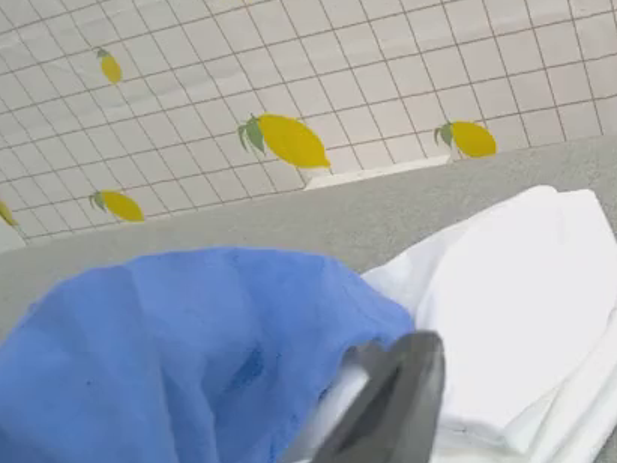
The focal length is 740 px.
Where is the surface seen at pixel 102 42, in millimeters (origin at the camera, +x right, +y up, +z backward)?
(-257, 248, -1145)

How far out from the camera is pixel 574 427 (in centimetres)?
20.2

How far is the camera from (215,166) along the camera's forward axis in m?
1.196

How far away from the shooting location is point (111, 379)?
19.9cm

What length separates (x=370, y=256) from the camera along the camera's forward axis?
1.232 feet

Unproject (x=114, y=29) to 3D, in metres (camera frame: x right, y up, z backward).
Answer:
(-0.238, 0.262, -1.125)

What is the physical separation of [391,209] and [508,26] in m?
0.554

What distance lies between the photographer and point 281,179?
1.158 m

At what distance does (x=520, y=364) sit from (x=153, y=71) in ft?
3.279

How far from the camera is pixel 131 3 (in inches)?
42.98

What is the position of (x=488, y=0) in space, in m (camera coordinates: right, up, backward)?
(0.207, 0.274, -0.877)

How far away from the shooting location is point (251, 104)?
3.630 ft

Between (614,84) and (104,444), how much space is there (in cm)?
81.4

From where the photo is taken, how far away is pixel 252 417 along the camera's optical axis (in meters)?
0.226

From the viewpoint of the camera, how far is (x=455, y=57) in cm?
93.5
